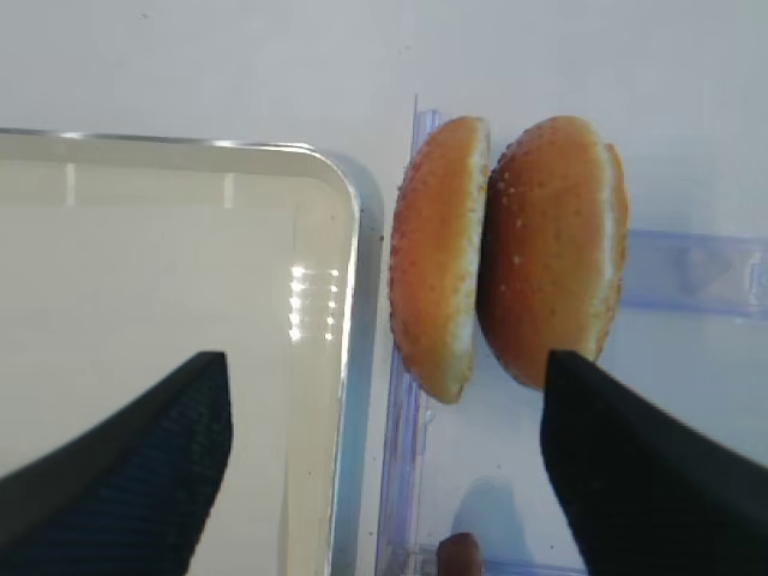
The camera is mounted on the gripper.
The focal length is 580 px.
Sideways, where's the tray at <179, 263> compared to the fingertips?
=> Looks like 96mm to the left.
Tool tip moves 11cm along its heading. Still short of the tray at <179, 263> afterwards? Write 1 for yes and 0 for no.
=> 1
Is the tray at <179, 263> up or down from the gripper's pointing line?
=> It's down.
